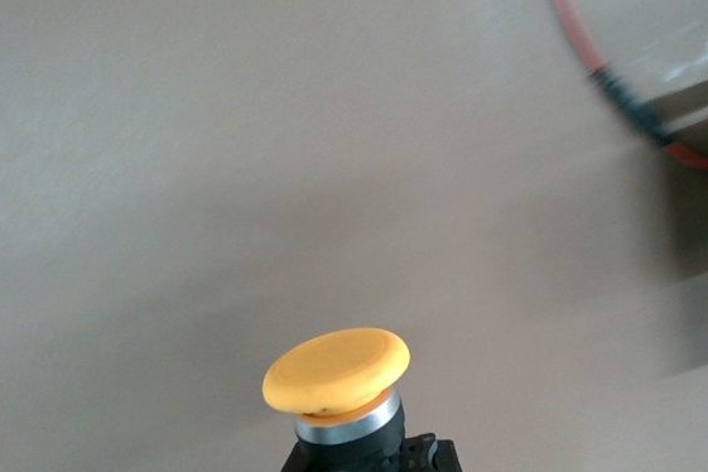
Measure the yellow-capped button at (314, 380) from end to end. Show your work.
True size ≈ 3.8 cm
Opposite edges: (264, 397), (407, 349)
Apparent size = √((407 − 264)² + (397 − 349)²) = 151 px
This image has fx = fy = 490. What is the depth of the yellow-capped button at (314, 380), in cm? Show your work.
Depth = focal length × true size ÷ apparent size = 490 × 3.8 ÷ 151 = 12.3 cm
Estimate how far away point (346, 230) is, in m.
0.29
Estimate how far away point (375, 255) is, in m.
0.30
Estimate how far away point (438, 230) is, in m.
0.29
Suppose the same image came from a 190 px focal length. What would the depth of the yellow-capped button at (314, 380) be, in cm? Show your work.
Depth = focal length × true size ÷ apparent size = 190 × 3.8 ÷ 151 = 4.8 cm
